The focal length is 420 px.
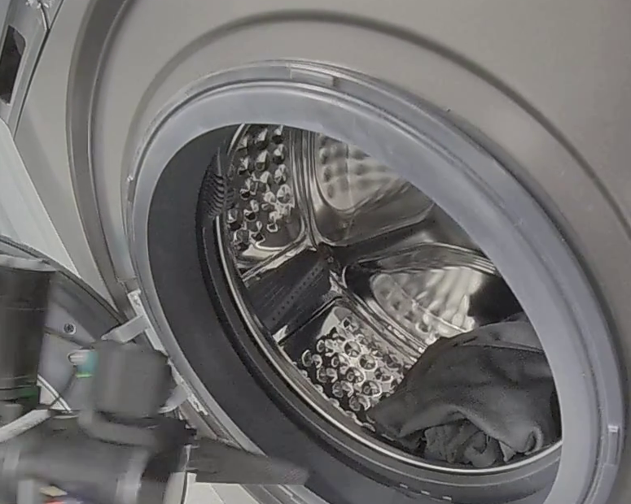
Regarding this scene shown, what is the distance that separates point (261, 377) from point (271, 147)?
288 millimetres

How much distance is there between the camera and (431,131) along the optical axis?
0.124 meters

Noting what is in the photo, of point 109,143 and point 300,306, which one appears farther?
point 300,306

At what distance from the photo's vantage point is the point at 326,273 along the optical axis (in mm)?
585

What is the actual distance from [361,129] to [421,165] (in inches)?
0.92

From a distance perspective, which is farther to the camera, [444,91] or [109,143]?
[109,143]

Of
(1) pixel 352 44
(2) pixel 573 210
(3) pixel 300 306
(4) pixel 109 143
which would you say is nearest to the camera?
(2) pixel 573 210

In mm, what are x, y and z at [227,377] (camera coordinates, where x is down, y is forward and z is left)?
(108, 353, 77)

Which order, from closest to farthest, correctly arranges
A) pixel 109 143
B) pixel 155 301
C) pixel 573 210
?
1. pixel 573 210
2. pixel 109 143
3. pixel 155 301

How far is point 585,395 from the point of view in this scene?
0.121m

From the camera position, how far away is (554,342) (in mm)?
122

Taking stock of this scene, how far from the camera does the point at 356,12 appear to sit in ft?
0.415

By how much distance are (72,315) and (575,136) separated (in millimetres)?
358

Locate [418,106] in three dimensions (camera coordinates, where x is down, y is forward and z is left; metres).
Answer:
(-0.045, 0.124, -0.030)

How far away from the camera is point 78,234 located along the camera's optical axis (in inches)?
14.29

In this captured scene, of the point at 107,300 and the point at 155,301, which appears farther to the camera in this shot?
the point at 107,300

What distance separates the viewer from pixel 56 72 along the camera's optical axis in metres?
0.247

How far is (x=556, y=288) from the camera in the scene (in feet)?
0.379

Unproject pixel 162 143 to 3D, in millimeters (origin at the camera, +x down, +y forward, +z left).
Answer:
(-57, 212, 78)

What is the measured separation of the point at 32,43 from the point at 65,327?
0.219 m

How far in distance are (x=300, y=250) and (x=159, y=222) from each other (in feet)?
1.052

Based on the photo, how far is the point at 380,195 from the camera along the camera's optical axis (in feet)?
1.646

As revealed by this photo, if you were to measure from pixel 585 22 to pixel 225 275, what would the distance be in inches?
13.06
